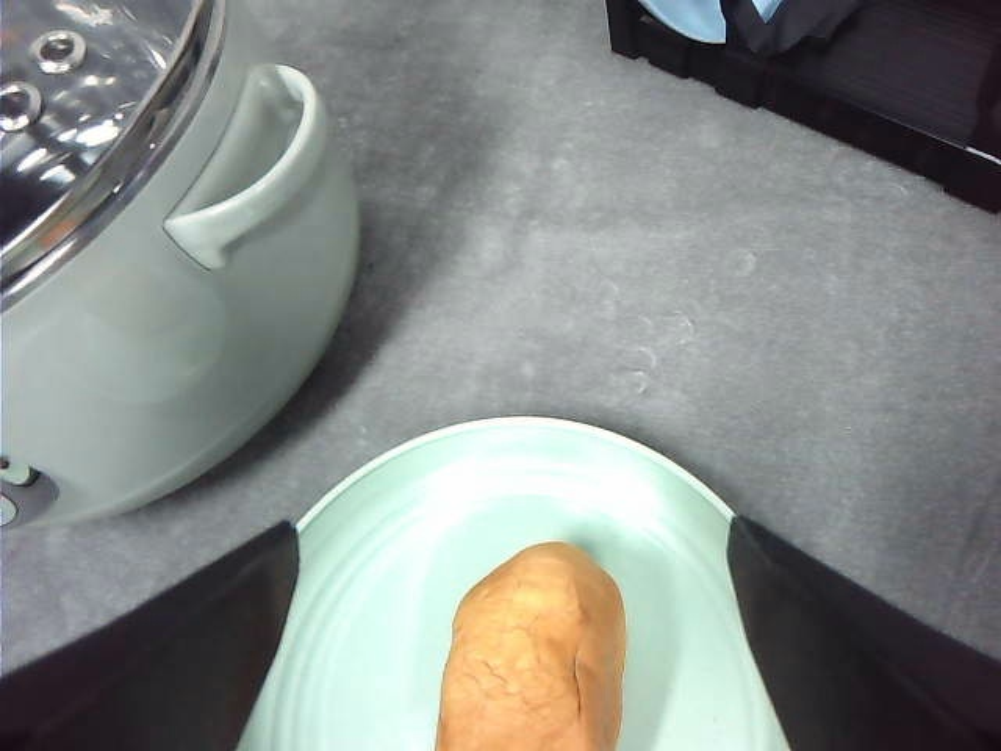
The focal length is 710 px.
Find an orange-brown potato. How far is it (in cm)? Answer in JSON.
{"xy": [535, 648], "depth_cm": 19.9}
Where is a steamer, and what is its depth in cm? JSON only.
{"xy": [143, 346], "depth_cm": 23.5}
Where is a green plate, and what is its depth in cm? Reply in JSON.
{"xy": [393, 548], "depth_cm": 27.6}
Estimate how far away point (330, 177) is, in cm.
29.6
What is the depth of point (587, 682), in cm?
19.5
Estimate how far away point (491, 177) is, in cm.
36.9
